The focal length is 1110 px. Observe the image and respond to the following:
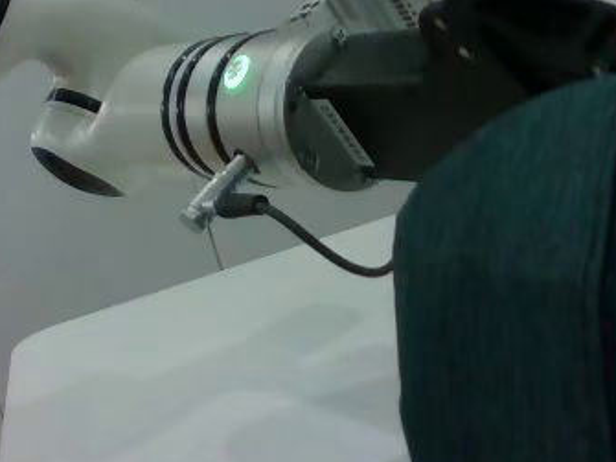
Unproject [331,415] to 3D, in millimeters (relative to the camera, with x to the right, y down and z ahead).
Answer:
(12, 90, 545)

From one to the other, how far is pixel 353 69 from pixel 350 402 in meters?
0.215

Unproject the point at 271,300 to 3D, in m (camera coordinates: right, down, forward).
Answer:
(-0.023, 0.045, 0.710)

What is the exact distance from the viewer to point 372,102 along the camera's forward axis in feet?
1.266

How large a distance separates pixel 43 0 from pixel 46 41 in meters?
0.018

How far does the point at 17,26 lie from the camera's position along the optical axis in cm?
48.4

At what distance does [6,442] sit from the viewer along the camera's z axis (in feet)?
1.960

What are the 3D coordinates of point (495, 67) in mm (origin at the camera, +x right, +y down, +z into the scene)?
(57, -50, 345)

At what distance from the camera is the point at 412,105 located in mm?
374

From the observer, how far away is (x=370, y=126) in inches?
15.57

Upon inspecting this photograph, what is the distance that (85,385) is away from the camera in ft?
2.127

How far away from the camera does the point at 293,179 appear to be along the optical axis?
41.5 cm

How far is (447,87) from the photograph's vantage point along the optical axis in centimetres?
35.9

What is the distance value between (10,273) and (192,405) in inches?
38.10

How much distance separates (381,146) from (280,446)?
0.187 metres

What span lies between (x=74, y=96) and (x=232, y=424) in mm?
181

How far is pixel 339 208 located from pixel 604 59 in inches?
45.82

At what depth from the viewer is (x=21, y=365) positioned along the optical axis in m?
0.701
